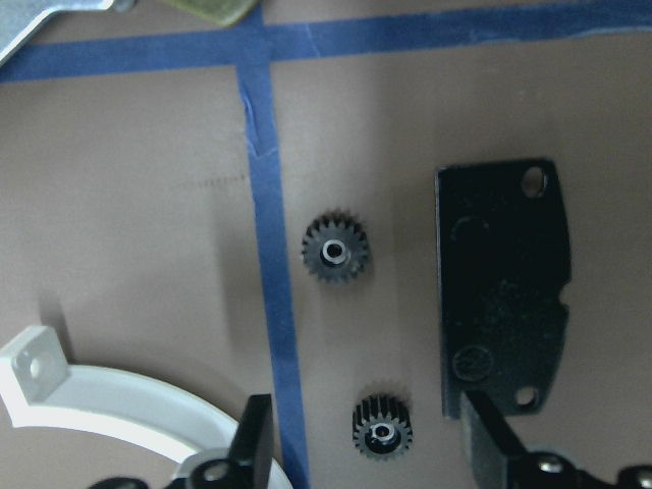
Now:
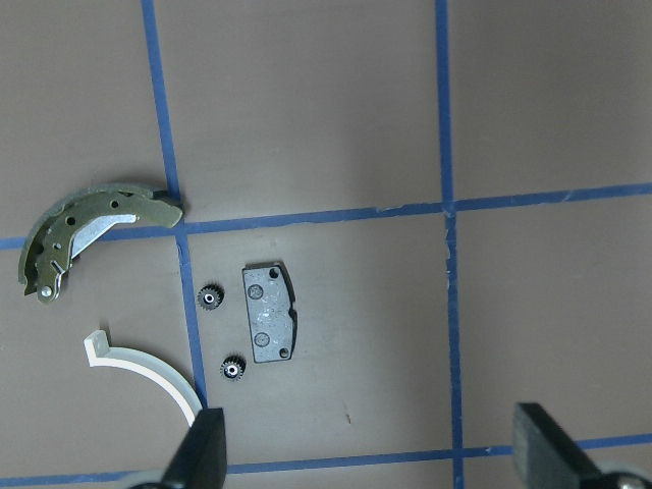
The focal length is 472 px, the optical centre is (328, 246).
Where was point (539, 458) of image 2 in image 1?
on the gripper
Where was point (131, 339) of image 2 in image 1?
[123, 348]
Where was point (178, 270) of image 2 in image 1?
[245, 170]
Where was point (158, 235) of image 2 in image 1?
[186, 65]
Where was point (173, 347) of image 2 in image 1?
[228, 368]
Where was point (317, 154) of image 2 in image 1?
out of view
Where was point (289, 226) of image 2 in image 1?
[589, 41]
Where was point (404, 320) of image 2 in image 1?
out of view
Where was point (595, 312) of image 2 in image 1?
out of view
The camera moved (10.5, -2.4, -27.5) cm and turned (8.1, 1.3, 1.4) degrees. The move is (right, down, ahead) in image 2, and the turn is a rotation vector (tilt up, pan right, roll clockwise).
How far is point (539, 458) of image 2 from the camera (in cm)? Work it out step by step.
Same point in image 1: it moves with the camera, so can't triangulate
Depth ~ 12.6 cm
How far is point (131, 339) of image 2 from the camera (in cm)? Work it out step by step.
Same point in image 1: (123, 348)
Lens distortion: small
Without the rotation = (123, 348) rotated by (-8.1, -1.3, -1.4) degrees = (104, 428)
Disparity in y = 428 - 339 = 89 px
Pixels from centre = 428 - 246 = 182 px
Depth = (focal length * move down - pixels from centre * move ahead) / disparity = (472 * (-2.4) - 182 * (-27.5)) / 89 = (-1132.8 - (-5005)) / 89 = 3872.2 / 89 = 43.5 cm
